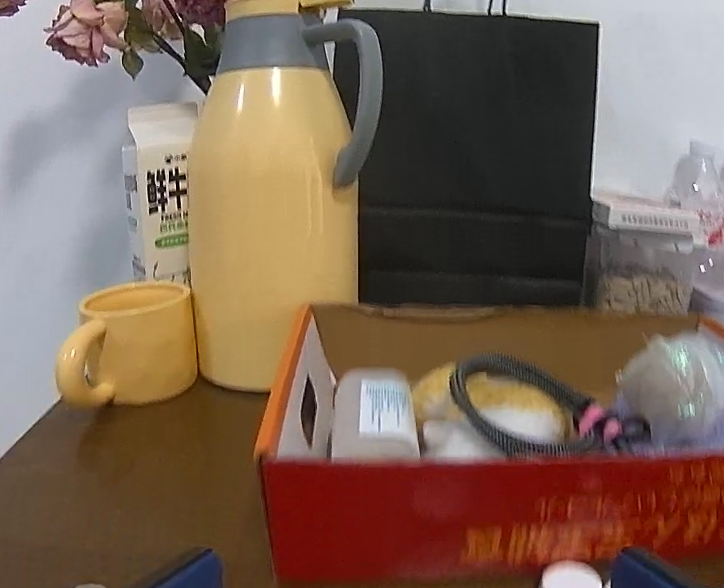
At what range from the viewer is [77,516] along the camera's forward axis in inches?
12.23

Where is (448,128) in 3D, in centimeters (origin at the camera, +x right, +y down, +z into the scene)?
(7.9, -16.0, 56.8)

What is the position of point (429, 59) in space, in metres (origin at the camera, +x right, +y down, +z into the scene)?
(0.060, -0.228, 0.557)

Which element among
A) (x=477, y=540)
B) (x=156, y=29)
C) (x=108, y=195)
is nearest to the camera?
(x=477, y=540)

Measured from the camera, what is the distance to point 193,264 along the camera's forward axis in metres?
0.479

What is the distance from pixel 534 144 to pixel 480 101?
6.6 centimetres

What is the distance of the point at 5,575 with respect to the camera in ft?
0.843

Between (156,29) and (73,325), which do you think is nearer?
(156,29)

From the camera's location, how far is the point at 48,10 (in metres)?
0.657

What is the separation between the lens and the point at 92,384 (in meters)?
0.459

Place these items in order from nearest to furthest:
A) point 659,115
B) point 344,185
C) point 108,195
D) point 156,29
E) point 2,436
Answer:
point 344,185 < point 156,29 < point 659,115 < point 108,195 < point 2,436

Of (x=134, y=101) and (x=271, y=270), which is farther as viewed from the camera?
(x=134, y=101)

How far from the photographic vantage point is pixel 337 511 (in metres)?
0.244

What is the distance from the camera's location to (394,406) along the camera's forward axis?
29.6cm

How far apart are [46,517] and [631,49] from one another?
2.357 ft

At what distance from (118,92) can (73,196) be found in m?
0.142

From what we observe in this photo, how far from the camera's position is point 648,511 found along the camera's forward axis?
24.5 centimetres

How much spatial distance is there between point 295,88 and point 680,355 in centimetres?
32.0

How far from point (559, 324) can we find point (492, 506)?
244mm

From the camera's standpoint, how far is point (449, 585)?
256 millimetres

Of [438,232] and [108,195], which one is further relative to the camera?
[108,195]

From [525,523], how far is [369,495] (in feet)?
0.232

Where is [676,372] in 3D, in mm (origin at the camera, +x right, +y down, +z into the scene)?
(162, 36, 286)
